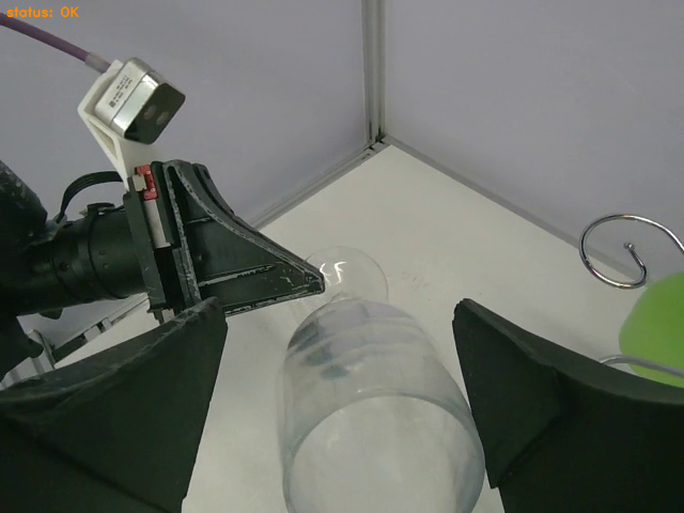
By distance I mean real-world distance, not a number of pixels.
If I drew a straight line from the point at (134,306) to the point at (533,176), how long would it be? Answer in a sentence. A straight line from the point at (134,306) to the point at (533,176) would be 684 mm long.
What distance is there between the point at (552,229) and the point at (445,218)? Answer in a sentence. The segment joining the point at (552,229) and the point at (445,218) has a length of 177 mm.
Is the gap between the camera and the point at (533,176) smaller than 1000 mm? yep
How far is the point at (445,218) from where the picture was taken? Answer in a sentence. From where the picture was taken, the point at (445,218) is about 718 mm away.
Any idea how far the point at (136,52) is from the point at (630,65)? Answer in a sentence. From the point at (136,52) to the point at (630,65) it is 606 mm.
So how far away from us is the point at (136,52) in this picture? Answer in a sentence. The z-distance from the camera to the point at (136,52) is 518 mm.
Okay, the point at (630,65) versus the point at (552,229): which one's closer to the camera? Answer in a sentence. Of the point at (630,65) and the point at (552,229), nearest the camera position is the point at (630,65).
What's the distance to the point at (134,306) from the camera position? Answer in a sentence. The point at (134,306) is at a depth of 667 mm.
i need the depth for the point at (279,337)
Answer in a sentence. From the lens, the point at (279,337) is about 594 mm away.
